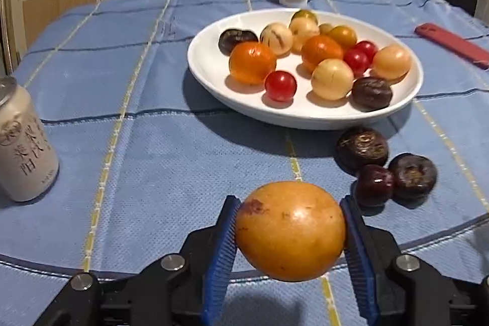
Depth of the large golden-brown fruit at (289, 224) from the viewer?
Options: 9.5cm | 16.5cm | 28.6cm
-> 9.5cm
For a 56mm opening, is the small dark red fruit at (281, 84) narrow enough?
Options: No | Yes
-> Yes
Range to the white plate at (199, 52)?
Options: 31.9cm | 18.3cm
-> 31.9cm
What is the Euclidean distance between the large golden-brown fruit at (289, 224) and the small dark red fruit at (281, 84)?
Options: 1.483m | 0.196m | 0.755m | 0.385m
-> 0.196m
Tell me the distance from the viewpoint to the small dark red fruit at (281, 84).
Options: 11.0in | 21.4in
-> 11.0in
